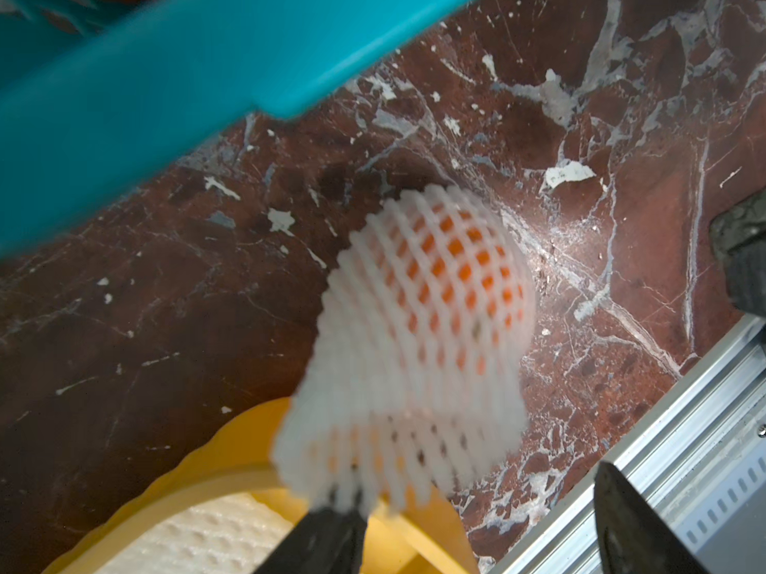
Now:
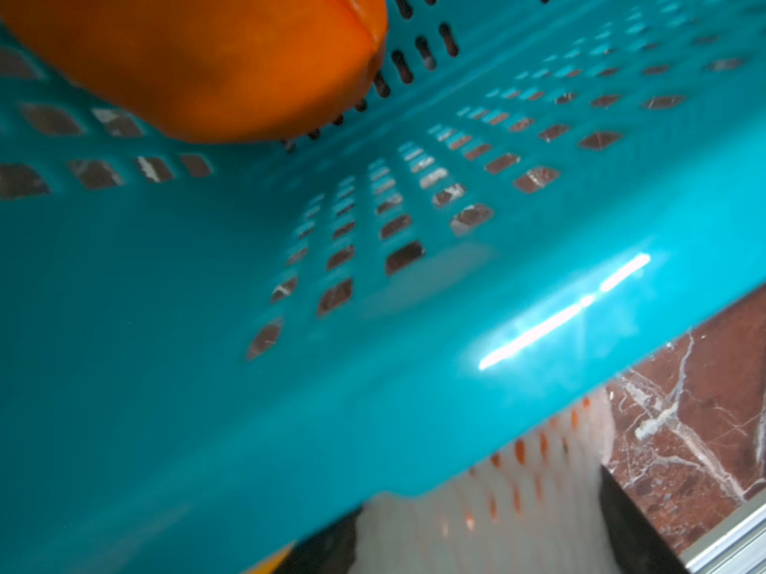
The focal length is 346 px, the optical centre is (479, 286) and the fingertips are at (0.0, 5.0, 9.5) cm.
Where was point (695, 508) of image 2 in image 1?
[637, 385]
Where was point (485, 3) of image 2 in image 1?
out of view
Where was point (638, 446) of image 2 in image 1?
[578, 328]
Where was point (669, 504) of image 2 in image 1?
[613, 382]
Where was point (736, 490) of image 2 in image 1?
[672, 366]
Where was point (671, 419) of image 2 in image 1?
[605, 300]
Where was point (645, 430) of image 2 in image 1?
[583, 312]
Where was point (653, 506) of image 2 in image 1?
[599, 385]
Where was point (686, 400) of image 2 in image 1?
[616, 281]
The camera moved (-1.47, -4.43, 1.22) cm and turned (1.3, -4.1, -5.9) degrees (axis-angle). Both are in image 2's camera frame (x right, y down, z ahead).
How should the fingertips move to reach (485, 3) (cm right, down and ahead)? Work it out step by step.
Match in image 1: out of view, so can't triangulate
Depth by eye ≈ 11.6 cm
Right of the camera ≈ 0.2 cm
Down from the camera ≈ -8.9 cm
From the fingertips = (right, down, depth) − fingertips = (0.2, -8.9, 11.6) − (0.0, 5.0, 9.5) = (0.2, -13.9, 2.1) cm
Between the fingers? no
